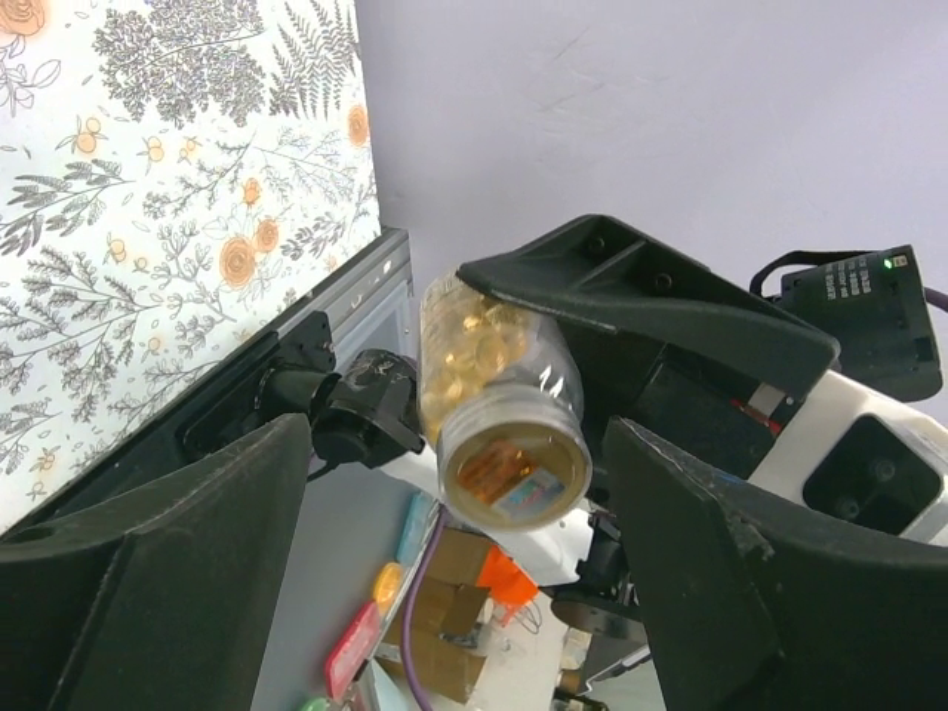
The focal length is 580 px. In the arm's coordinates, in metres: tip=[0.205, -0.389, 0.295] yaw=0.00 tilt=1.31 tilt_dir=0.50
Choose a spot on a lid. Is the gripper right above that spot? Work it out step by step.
Lid: at (514, 465)
Where the gripper would land: (457, 431)
Offset right in the picture ~ -0.002 m
Offset up in the picture ~ -0.006 m
Picture right, in the arm's axes = (cos(yaw), sin(yaw)) = (cos(0.00), sin(0.00)) = (1.000, 0.000)
Picture up, in the arm's axes = (-sin(yaw), cos(yaw)) = (0.000, 1.000)
Move = offset right * picture right + offset up * picture up = -0.002 * (1.000, 0.000) + (-0.006) * (0.000, 1.000) = (-0.002, -0.006) m
Target = tip + move = (0.205, -0.389) + (-0.002, -0.006) = (0.203, -0.395) m
Length of the move = sqrt((-0.002)**2 + (-0.006)**2) = 0.006 m
Lined up (within 0.02 m)? 0.006 < 0.02, so yes
